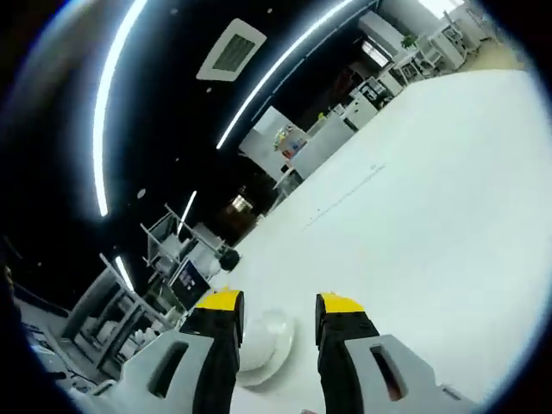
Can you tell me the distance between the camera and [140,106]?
4.536 feet

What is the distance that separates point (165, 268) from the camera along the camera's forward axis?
297.2 cm

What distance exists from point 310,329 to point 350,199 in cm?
29.8

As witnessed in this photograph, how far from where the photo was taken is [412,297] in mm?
123

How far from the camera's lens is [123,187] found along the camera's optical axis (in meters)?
2.12

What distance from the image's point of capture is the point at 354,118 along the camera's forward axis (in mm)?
2890

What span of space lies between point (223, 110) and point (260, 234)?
3.08 m

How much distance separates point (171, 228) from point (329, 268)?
3.33 m

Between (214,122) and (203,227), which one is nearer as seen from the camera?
(214,122)

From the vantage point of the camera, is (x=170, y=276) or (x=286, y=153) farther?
(x=286, y=153)

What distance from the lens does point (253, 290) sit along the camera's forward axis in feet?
1.59

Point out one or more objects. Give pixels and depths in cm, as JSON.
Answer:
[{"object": "white round saucer-like dish", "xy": [263, 345], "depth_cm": 24.1}]

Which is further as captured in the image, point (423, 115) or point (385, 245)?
point (423, 115)

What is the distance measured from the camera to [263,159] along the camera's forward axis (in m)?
5.82

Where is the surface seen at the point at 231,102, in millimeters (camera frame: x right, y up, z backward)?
(-939, 2086, -3061)

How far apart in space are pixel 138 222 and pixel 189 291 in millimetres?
3516

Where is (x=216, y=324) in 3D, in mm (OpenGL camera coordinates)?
(-28, -52, -66)

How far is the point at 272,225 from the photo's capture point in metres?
0.95
